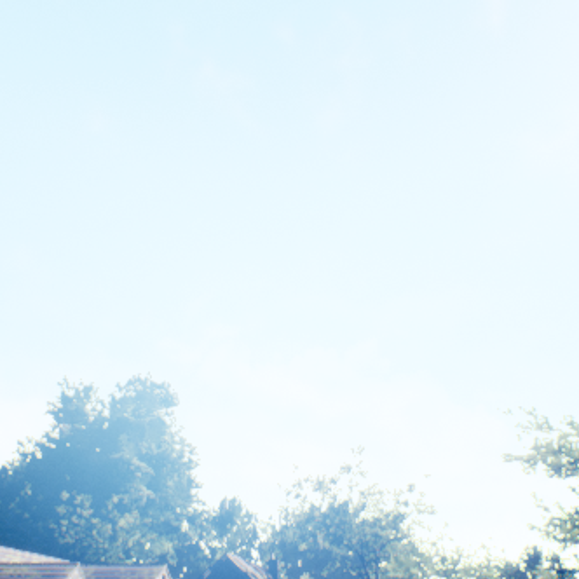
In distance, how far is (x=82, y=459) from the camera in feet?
237

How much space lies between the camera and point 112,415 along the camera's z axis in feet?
234

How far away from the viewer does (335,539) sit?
61.4m

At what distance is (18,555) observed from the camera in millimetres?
25507

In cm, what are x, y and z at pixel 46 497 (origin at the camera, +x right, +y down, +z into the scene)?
(-2880, 2502, 6240)

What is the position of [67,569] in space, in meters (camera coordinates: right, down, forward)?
(-9.28, 11.77, 21.85)

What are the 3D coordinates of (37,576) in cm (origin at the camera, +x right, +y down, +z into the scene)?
(-1047, 1202, 2170)

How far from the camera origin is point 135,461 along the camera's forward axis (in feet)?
222

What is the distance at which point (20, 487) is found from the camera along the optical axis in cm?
6538

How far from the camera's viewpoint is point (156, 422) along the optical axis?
7725 cm

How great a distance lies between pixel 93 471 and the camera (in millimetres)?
70556

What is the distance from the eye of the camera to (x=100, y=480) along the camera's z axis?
6376 centimetres
